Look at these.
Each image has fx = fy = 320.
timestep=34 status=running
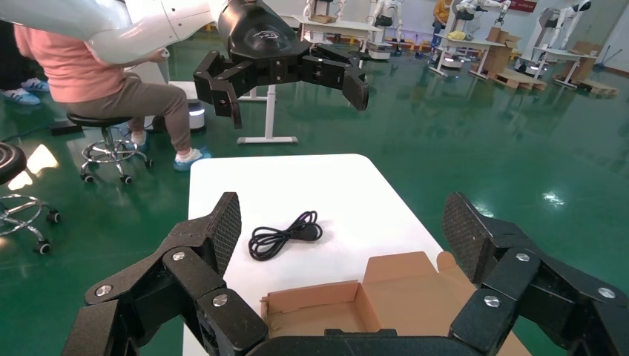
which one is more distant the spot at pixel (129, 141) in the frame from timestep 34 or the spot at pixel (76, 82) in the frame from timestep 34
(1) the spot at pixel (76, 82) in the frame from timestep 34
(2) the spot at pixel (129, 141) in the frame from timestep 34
(2)

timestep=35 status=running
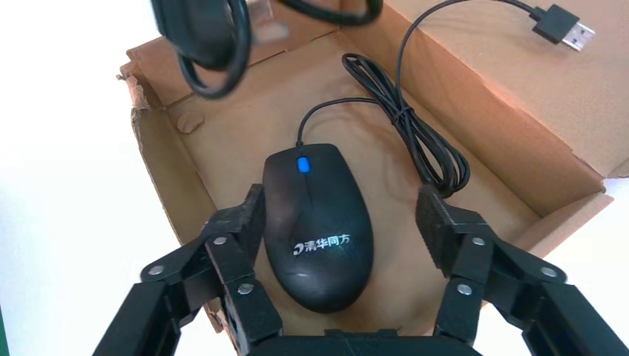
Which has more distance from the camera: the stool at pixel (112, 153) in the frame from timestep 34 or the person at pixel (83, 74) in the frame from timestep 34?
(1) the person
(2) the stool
(2)

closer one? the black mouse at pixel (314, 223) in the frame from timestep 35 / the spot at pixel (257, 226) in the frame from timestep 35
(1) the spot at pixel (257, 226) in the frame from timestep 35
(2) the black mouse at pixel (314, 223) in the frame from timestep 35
(1)

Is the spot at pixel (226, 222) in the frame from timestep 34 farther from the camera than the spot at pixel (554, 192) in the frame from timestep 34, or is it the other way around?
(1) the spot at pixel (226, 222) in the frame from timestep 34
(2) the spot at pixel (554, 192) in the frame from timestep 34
(2)

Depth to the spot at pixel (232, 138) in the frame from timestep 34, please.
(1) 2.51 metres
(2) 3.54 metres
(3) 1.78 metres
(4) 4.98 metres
(1)

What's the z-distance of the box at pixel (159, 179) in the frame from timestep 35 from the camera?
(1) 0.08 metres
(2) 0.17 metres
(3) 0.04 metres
(2)

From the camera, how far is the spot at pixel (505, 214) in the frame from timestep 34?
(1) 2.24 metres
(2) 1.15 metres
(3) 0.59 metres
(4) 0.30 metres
(1)

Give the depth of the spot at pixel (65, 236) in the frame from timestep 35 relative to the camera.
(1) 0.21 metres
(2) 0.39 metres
(1)

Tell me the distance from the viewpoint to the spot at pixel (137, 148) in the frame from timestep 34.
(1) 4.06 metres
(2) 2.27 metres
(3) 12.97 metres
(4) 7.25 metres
(2)

